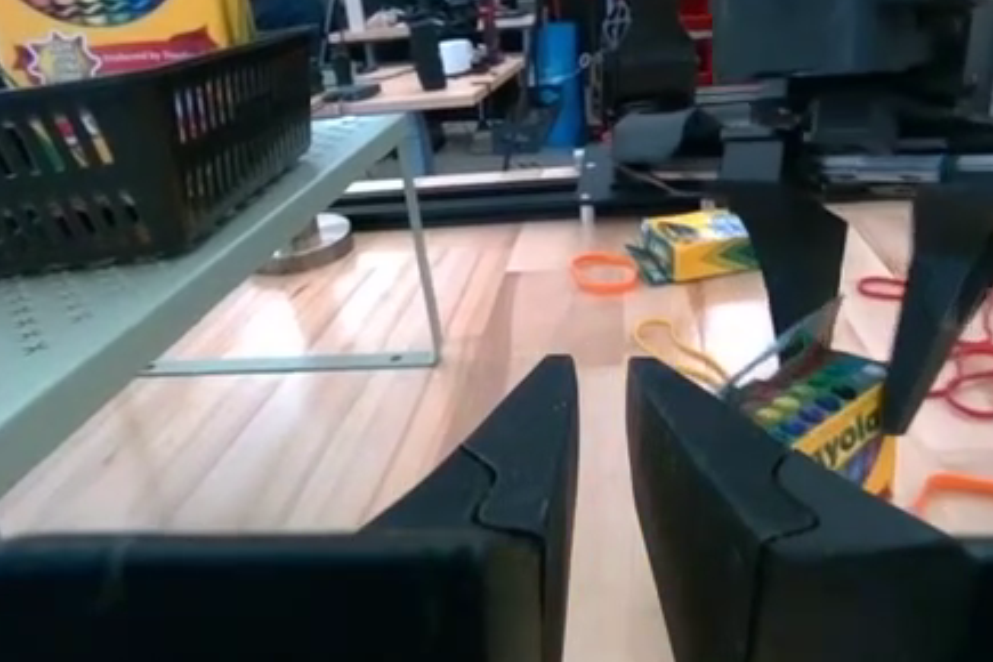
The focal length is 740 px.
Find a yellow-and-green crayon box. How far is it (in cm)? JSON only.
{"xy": [816, 405], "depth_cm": 21.0}
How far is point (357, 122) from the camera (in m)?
0.39
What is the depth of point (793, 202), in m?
0.24
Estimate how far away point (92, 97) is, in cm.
18.6
